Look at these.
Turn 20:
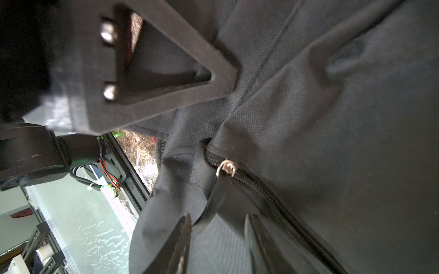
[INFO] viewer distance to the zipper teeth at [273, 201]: 0.102 metres
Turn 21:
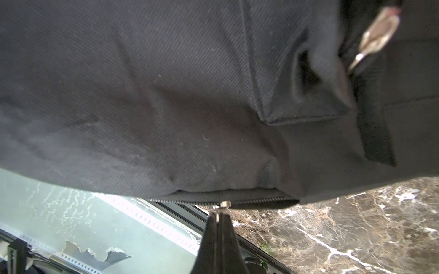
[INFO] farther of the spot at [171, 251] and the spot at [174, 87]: the spot at [171, 251]
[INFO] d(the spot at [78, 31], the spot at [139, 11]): 0.027 metres
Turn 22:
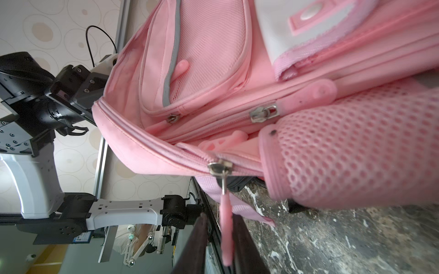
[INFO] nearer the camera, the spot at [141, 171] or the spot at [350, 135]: the spot at [350, 135]
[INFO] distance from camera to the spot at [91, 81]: 0.272 metres
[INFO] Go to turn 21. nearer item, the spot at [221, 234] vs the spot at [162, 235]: the spot at [221, 234]
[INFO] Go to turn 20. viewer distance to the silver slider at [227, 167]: 0.099 metres
